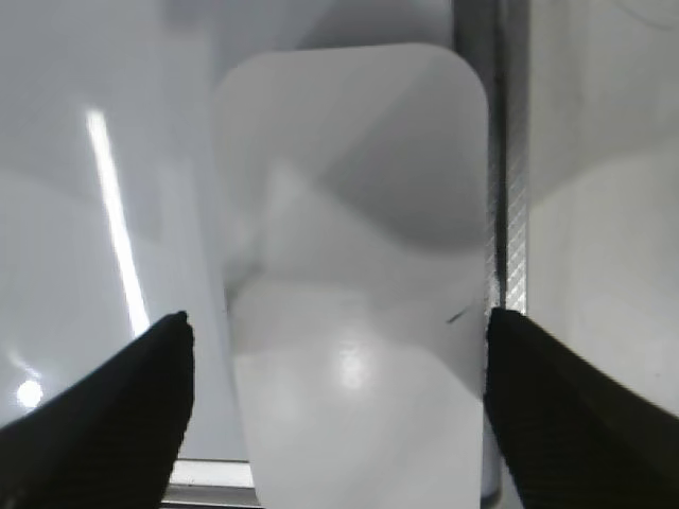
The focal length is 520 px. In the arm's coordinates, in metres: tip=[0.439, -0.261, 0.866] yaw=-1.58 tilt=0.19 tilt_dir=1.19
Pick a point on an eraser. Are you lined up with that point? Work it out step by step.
Eraser: pixel (350, 265)
Spot straight below the gripper: (337, 343)
Error right in the image ≈ 0.003 m
Error up in the image ≈ 0.019 m
Image right, in the arm's axes = (cos(yaw), sin(yaw)) = (cos(-1.58), sin(-1.58)) = (-0.009, -1.000)
Image up, in the arm's axes = (-sin(yaw), cos(yaw)) = (1.000, -0.009)
Move = error right * image right + error up * image up = 0.003 * (-0.009, -1.000) + 0.019 * (1.000, -0.009) = (0.019, -0.003) m
Target = tip + move = (0.439, -0.261) + (0.019, -0.003) = (0.458, -0.264) m
Distance to move = sqrt(0.019^2 + (-0.003)^2) = 0.019 m
Lined up (within 0.02 m)? 0.019 < 0.02, so yes
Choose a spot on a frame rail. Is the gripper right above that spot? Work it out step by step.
Frame rail: pixel (505, 158)
Spot straight below the gripper: (337, 343)
Error right in the image ≈ 0.040 m
Error up in the image ≈ 0.036 m
Image right, in the arm's axes = (cos(yaw), sin(yaw)) = (cos(-1.58), sin(-1.58)) = (-0.009, -1.000)
Image up, in the arm's axes = (-sin(yaw), cos(yaw)) = (1.000, -0.009)
Move = error right * image right + error up * image up = 0.040 * (-0.009, -1.000) + 0.036 * (1.000, -0.009) = (0.036, -0.040) m
Target = tip + move = (0.439, -0.261) + (0.036, -0.040) = (0.475, -0.301) m
Distance to move = sqrt(0.036^2 + (-0.040)^2) = 0.054 m
Lined up (within 0.02 m)? 0.054 >= 0.02, so no
